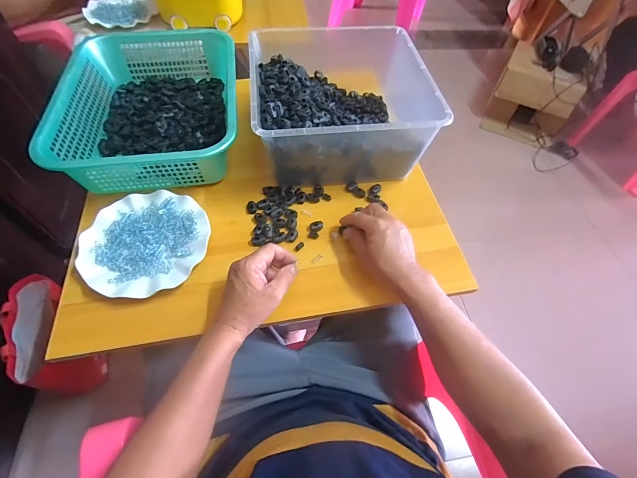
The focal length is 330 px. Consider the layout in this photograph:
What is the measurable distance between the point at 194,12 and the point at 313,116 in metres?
0.58

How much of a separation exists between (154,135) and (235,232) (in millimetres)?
265

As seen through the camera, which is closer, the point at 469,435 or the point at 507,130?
the point at 469,435

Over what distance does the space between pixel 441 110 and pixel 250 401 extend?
0.50 meters

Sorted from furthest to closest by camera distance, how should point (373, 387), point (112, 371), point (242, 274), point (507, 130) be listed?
point (507, 130) > point (112, 371) > point (373, 387) > point (242, 274)

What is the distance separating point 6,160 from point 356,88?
817 mm

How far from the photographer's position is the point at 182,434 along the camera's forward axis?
1.089 feet

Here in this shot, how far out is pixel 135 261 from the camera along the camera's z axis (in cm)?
48.7

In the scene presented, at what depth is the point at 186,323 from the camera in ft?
1.51

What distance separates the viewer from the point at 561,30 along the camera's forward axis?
1.57 metres

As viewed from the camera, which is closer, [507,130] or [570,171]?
[570,171]

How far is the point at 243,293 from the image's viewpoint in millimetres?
408

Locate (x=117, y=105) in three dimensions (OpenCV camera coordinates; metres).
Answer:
(-0.406, -0.270, 0.668)

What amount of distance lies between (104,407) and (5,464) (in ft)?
0.64

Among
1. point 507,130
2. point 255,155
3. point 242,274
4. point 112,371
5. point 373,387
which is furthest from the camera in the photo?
point 507,130

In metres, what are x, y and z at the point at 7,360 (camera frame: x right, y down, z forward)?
(-0.631, 0.248, 0.673)

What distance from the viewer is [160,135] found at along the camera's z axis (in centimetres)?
62.2

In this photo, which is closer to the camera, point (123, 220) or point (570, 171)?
point (123, 220)

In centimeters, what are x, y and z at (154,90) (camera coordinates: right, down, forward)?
(-34.5, -31.3, 69.8)

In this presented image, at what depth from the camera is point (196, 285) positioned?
19.34 inches

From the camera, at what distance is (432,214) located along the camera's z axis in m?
0.58

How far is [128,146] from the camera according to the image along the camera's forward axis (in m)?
0.61

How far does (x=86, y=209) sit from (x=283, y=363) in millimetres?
421
